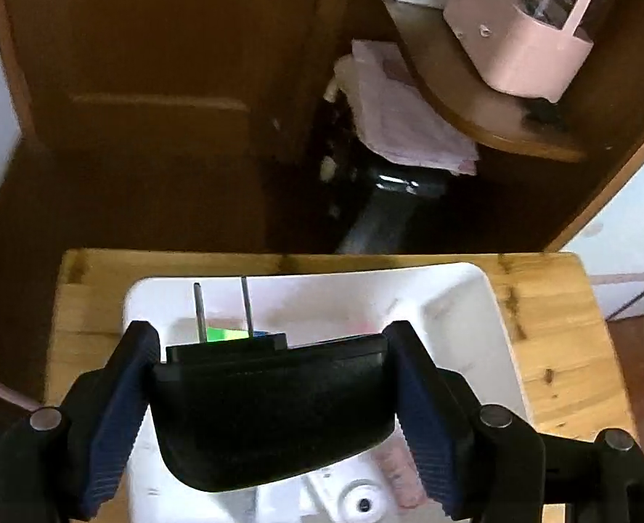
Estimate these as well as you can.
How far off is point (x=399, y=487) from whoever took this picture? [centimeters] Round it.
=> 34
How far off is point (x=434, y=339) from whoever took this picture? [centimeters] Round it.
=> 45
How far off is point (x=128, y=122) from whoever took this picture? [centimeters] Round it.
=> 119
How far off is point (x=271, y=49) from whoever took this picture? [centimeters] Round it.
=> 105
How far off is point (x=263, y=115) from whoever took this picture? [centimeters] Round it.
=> 125
